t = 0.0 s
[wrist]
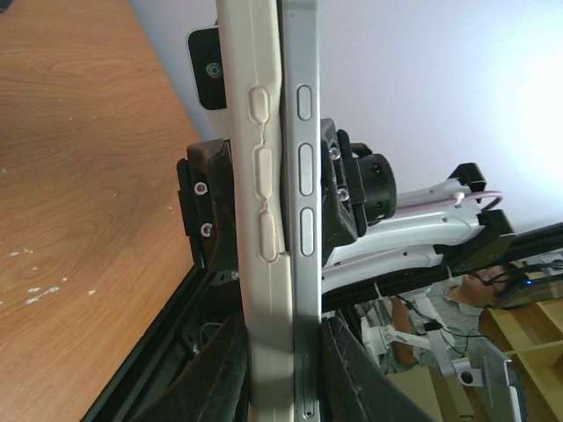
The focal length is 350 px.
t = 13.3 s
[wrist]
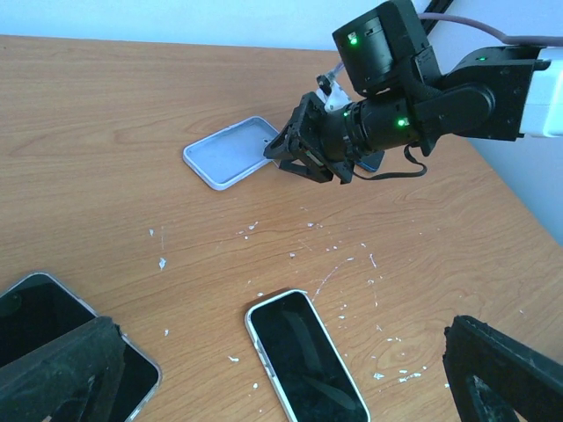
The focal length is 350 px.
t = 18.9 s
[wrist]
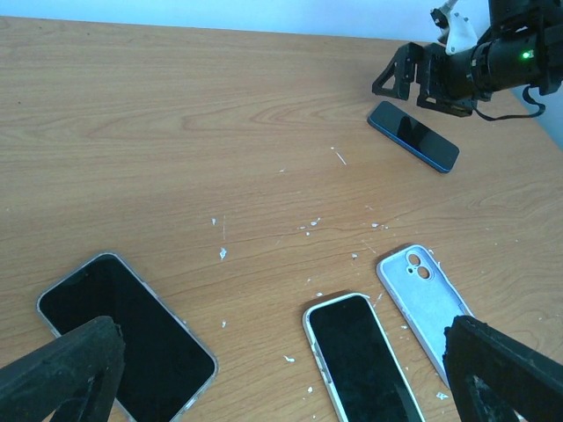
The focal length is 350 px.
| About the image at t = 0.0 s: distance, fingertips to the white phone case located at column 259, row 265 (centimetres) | 2.8 |
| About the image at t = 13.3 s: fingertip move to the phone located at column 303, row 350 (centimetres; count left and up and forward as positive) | [-2.2, -19.9, 18.3] |
